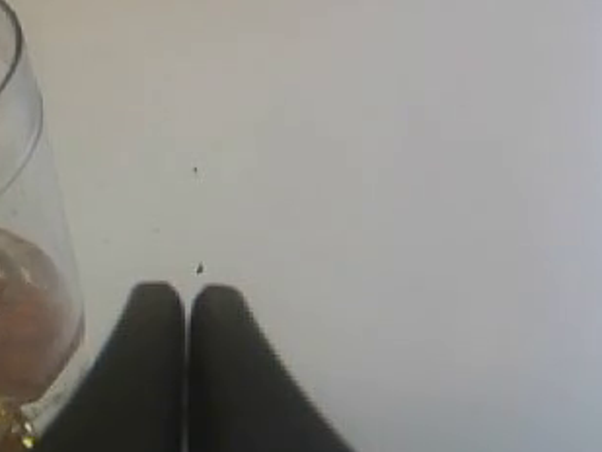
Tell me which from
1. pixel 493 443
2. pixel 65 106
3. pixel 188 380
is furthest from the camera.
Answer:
pixel 65 106

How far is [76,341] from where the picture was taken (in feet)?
1.07

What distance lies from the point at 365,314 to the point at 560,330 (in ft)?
0.21

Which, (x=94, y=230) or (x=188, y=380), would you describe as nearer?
(x=188, y=380)

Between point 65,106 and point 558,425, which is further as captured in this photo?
point 65,106

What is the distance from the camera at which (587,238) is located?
0.38 metres

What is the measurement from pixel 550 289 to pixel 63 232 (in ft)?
0.60

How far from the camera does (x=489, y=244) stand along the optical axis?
37.6 centimetres

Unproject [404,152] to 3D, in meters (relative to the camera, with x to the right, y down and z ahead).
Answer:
(0.043, -0.031, 0.416)

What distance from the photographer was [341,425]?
31.5 centimetres

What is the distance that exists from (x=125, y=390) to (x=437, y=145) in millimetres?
341

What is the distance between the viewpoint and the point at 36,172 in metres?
0.39

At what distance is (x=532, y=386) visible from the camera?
32.8cm

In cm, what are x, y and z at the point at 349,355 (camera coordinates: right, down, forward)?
(1.6, 4.3, 33.6)

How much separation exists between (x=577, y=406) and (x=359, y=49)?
21.7cm

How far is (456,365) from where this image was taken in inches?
13.13

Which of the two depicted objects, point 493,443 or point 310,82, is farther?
point 310,82

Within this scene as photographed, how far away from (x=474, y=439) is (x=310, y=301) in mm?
74

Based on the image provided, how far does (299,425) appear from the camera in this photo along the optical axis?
8.8 cm

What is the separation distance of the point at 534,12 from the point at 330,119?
0.449 ft

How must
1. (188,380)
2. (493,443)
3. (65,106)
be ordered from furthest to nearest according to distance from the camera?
(65,106) → (493,443) → (188,380)

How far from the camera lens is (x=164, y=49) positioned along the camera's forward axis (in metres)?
0.48

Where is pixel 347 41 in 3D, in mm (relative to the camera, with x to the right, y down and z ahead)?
(24, -92, 482)
